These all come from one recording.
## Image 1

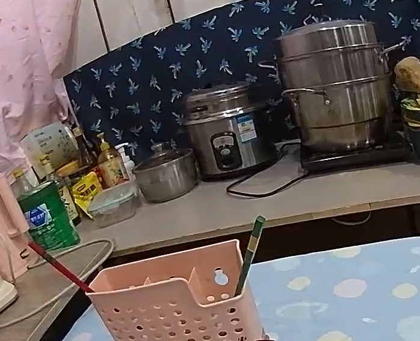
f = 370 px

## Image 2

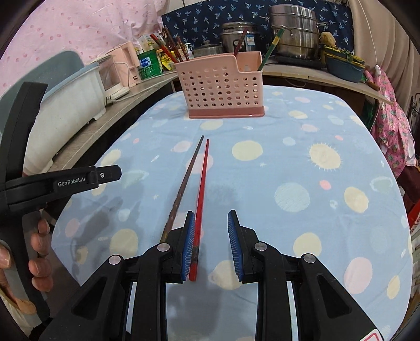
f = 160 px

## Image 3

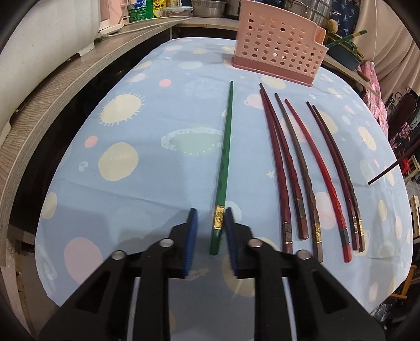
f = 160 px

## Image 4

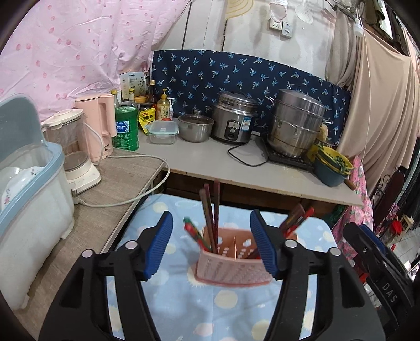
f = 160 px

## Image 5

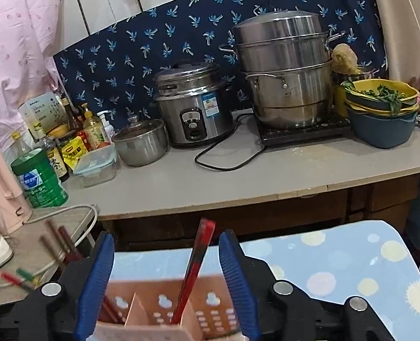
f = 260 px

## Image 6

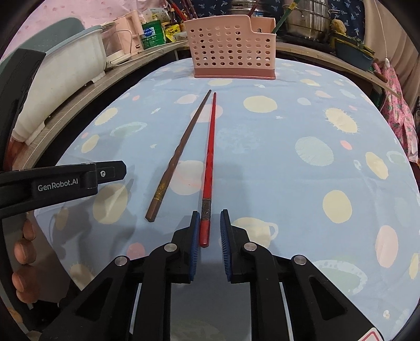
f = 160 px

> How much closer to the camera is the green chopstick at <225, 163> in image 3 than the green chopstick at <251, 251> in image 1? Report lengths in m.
0.175 m
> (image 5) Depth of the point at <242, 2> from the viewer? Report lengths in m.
approx. 0.864 m
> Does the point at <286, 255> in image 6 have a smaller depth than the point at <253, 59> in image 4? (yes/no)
yes
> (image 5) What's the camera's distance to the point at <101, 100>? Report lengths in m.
approx. 1.136 m
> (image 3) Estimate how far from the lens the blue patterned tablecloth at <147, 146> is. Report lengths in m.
approx. 0.158 m
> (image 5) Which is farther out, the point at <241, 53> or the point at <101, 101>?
the point at <101, 101>
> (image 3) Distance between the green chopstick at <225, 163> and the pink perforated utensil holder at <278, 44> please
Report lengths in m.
approx. 0.252 m
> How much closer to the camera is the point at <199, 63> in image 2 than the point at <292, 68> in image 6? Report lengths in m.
0.058 m
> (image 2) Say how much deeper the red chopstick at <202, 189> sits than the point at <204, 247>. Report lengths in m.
approx. 0.057 m
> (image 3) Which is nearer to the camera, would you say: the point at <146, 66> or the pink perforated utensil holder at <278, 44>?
the pink perforated utensil holder at <278, 44>
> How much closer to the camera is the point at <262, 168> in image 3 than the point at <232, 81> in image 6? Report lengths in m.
0.129 m
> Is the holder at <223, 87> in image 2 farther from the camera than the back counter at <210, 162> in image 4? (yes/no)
no
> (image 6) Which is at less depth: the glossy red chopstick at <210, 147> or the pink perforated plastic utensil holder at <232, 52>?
the glossy red chopstick
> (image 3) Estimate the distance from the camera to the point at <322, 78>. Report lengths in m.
approx. 0.317 m
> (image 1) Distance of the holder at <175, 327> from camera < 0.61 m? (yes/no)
yes
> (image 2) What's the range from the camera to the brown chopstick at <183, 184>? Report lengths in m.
approx. 0.241 m
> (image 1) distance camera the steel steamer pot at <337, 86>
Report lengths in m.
approx. 0.815 m
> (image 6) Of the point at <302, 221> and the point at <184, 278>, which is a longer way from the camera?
the point at <302, 221>
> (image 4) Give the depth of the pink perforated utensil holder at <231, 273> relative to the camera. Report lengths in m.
approx. 0.253 m
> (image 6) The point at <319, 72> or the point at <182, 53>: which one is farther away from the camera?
the point at <182, 53>
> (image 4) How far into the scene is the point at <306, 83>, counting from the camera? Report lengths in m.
approx. 0.825 m
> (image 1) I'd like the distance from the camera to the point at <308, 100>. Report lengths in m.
approx. 0.864 m
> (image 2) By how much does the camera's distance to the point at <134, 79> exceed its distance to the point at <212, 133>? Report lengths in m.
approx. 0.330 m
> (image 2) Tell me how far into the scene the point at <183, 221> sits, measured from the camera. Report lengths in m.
approx. 0.200 m
